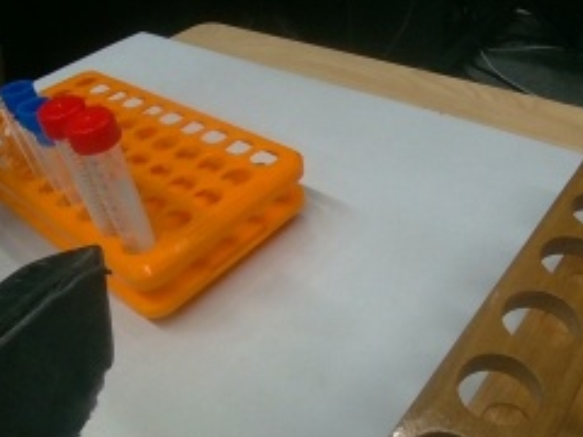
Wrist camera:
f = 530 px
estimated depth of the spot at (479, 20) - 180.4 cm
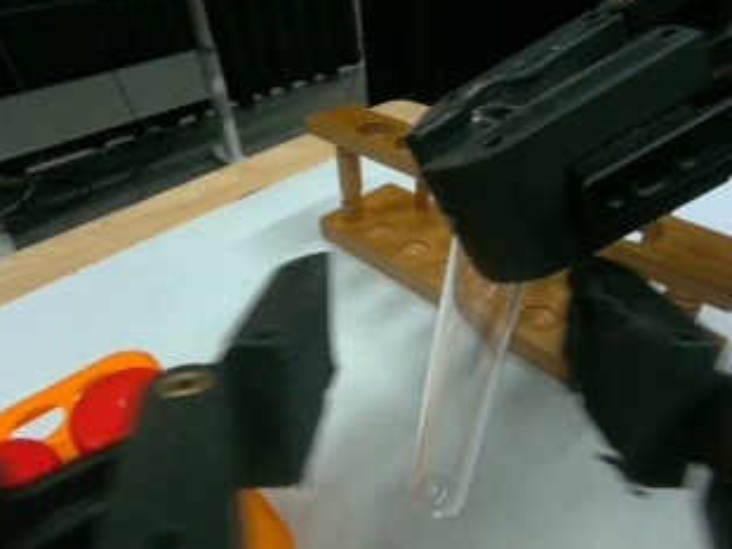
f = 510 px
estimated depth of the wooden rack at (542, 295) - 27.2 cm
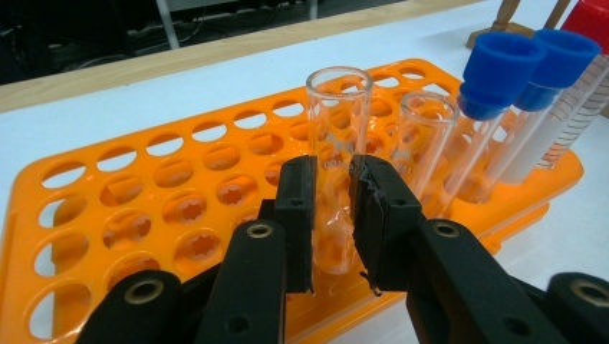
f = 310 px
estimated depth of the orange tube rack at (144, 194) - 13.4 cm
